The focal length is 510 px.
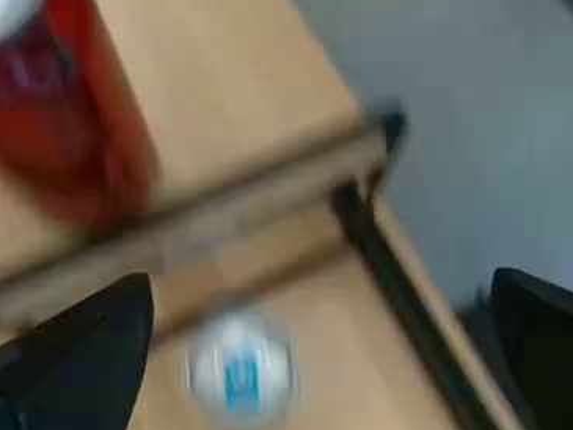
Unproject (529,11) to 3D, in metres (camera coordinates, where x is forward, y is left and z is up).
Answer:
(1.629, -0.768, 0.643)

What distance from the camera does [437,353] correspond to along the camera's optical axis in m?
0.352

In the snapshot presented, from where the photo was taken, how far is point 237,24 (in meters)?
0.280

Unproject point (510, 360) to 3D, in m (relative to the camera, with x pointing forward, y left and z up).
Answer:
(0.099, -0.043, -0.028)

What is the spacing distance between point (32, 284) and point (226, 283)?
19.2 cm

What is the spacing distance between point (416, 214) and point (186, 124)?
3.776ft

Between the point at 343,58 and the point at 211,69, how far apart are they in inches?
52.62

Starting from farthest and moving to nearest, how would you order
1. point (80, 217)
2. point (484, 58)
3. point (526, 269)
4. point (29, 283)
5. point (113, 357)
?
point (484, 58) → point (526, 269) → point (80, 217) → point (29, 283) → point (113, 357)

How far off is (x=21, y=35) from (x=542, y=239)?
139.7cm

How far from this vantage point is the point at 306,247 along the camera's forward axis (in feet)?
1.289

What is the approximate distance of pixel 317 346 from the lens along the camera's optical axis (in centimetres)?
36.5

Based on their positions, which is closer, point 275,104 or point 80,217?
point 80,217

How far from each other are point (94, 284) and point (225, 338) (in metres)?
0.063

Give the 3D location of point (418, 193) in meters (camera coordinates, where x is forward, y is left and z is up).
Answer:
(1.361, -0.347, 0.056)

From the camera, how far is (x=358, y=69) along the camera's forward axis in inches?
59.72

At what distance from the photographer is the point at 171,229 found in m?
0.214

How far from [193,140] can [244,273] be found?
15.4 centimetres

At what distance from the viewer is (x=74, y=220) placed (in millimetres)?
221

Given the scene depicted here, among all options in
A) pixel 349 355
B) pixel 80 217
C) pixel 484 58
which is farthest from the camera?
pixel 484 58

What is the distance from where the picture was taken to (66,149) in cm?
17.4

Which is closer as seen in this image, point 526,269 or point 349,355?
point 349,355

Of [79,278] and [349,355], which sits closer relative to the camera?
[79,278]

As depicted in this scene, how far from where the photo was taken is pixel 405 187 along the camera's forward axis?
136.9 cm
